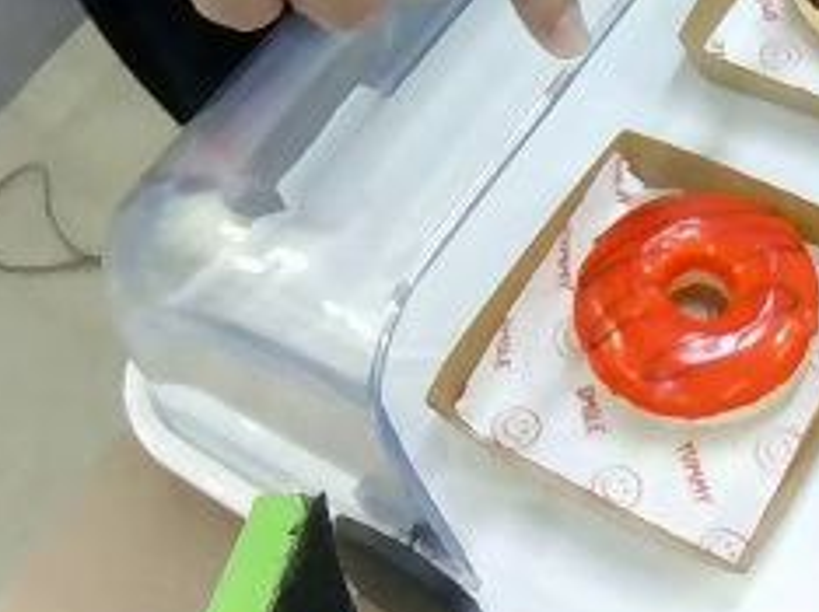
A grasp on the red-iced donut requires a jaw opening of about 8.7 cm.
